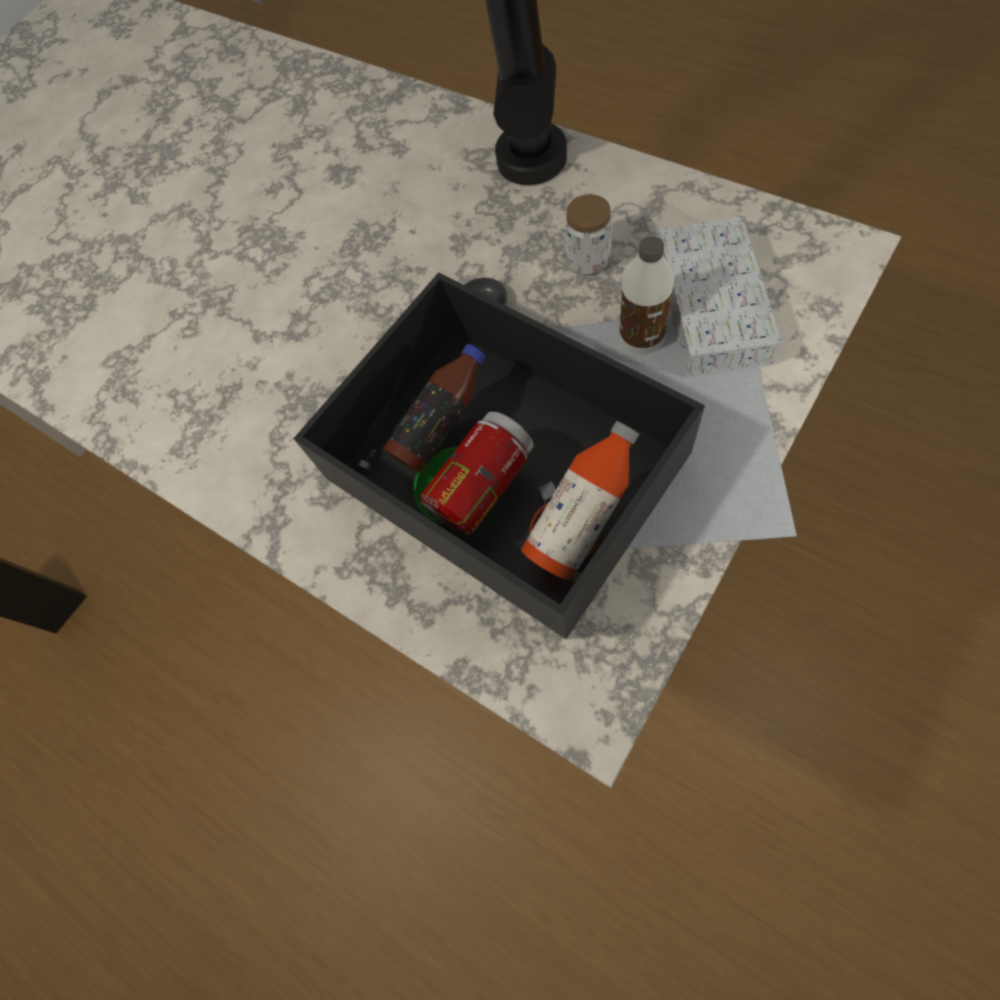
Estimate how far from the lens the jar at (x=588, y=233) is. Tell me briefly.
Around 97.6cm.
Would you say the bottle at (x=582, y=504) or the point at (x=347, y=428) is farther from the camera? Tell me briefly.
The point at (x=347, y=428), by depth.
How far from the camera would you say the point at (x=559, y=518) is? Tell me briefly.
The point at (x=559, y=518) sits about 77.4cm away.
